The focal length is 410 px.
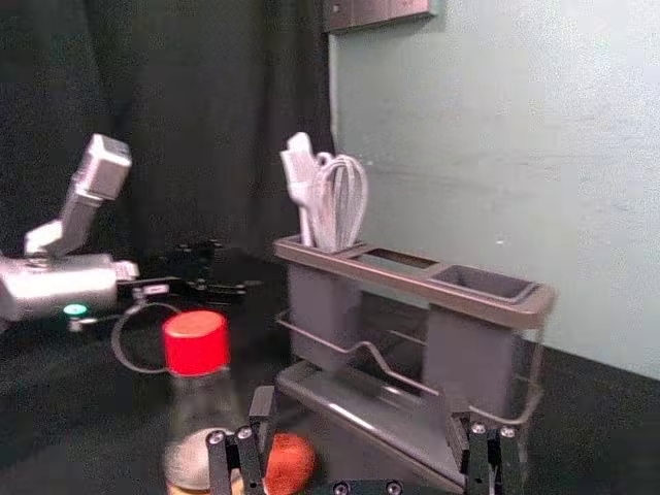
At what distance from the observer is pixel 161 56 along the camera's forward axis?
30.18 inches

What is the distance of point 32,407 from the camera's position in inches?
15.63

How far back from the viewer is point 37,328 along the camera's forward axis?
1.766ft

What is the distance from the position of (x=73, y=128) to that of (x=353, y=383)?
657 millimetres

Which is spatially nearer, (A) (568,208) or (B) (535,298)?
(B) (535,298)

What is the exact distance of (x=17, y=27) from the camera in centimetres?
63.7

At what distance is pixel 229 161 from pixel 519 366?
76.4 centimetres

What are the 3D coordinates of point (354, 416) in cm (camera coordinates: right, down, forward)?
(2.3, 15.2, 36.7)

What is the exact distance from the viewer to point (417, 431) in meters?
0.358

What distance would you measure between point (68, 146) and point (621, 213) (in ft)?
3.161

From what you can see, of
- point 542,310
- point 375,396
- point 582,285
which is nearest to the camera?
point 542,310

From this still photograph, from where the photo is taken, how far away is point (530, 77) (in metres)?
0.713

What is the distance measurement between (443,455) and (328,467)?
3.75 inches

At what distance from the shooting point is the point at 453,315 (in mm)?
282

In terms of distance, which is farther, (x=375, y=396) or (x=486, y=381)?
(x=375, y=396)

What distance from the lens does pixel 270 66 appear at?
0.899 meters

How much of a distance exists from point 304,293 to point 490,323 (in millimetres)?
175

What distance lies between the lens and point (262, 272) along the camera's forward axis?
2.463ft

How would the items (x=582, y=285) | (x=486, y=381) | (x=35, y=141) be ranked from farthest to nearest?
(x=582, y=285) > (x=35, y=141) > (x=486, y=381)

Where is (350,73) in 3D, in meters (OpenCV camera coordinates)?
(0.049, -0.408, 0.946)

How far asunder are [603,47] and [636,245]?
1.073 ft

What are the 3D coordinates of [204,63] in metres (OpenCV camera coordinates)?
(-0.251, -0.374, 0.814)

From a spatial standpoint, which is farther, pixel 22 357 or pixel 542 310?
pixel 22 357
